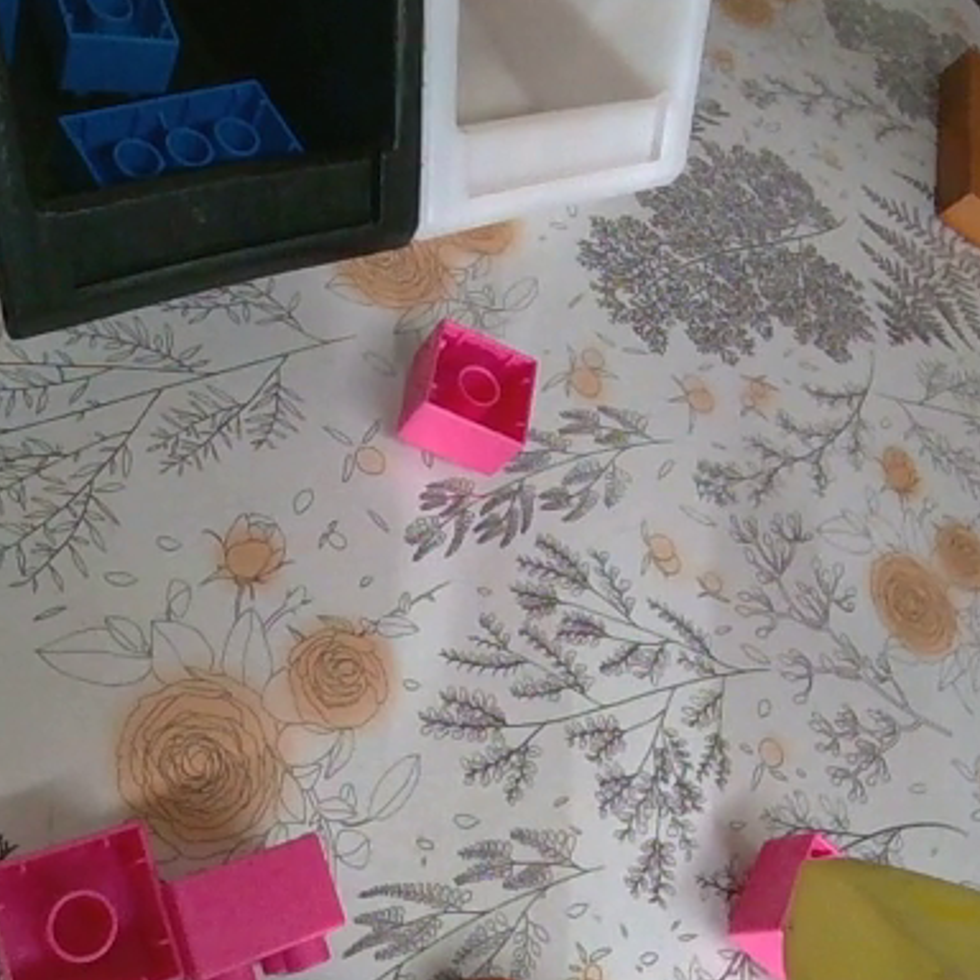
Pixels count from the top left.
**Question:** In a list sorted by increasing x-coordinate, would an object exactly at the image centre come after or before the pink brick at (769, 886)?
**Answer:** before

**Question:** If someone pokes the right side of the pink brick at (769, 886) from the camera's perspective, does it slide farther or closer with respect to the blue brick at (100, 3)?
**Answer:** closer

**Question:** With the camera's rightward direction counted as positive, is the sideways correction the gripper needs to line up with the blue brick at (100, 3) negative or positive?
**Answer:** negative

